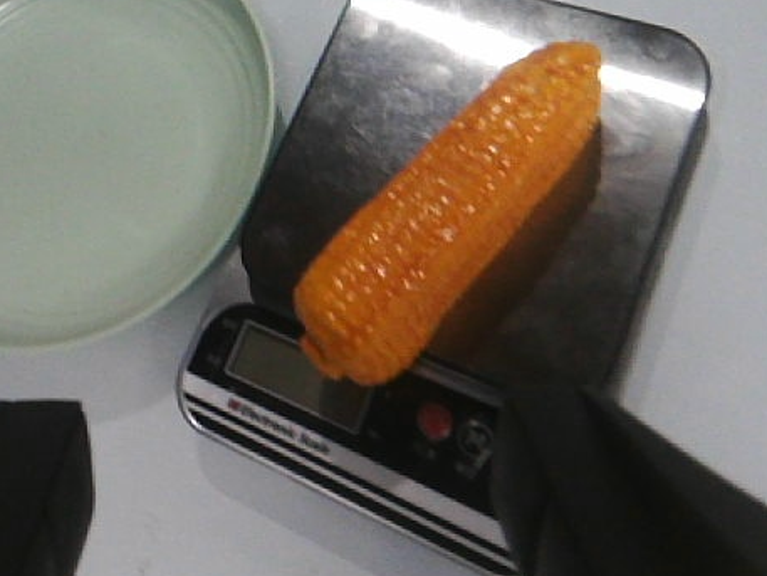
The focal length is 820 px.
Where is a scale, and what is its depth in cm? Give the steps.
Position in the image: (400, 450)
Edges: (337, 497), (570, 5)
Size in the image = sqrt((570 - 337)**2 + (497 - 5)**2) = 544 px
Physical size ~ 19.8 cm
Depth = focal length * physical size / size in the image = 820 * 19.8 / 544 = 29.8 cm
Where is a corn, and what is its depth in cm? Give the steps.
Position in the image: (373, 299)
Edges: (318, 366), (581, 44)
Size in the image = sqrt((581 - 318)**2 + (366 - 44)**2) = 416 px
Physical size ~ 13.4 cm
Depth = focal length * physical size / size in the image = 820 * 13.4 / 416 = 26.4 cm
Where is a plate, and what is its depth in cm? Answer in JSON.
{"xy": [67, 136], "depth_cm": 38.1}
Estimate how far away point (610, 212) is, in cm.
28.0
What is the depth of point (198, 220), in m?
0.349
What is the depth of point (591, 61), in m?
0.267
